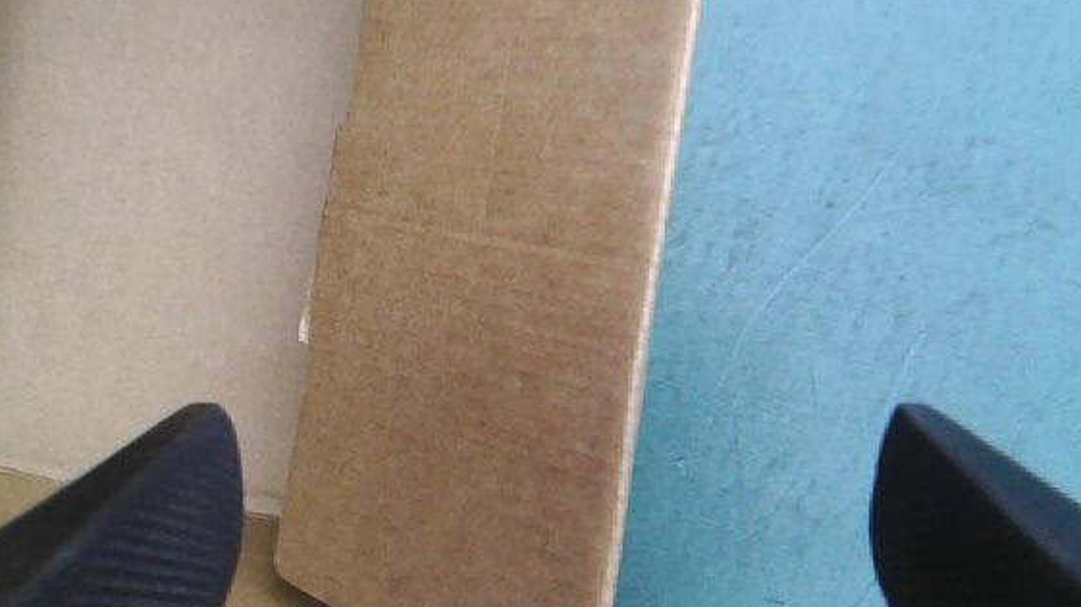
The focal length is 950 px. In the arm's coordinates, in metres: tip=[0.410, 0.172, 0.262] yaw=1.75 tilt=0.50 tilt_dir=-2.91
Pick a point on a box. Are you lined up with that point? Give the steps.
Box: pixel (145, 62)
Going straight down, the gripper lands at: (556, 428)
Error right in the picture ≈ -0.132 m
Error up in the picture ≈ 0.103 m
Picture right, in the arm's axes = (cos(yaw), sin(yaw)) = (cos(1.75), sin(1.75)) = (-0.178, 0.984)
Picture up, in the arm's axes = (-sin(yaw), cos(yaw)) = (-0.984, -0.178)
Move = error right × picture right + error up × picture up = -0.132 × (-0.178, 0.984) + 0.103 × (-0.984, -0.178) = (-0.078, -0.148) m
Target = tip + move = (0.410, 0.172) + (-0.078, -0.148) = (0.332, 0.024) m
Length of the move = √((-0.078)² + (-0.148)²) = 0.167 m
Lined up (within 0.02 m)? 0.167 ≥ 0.02, so no
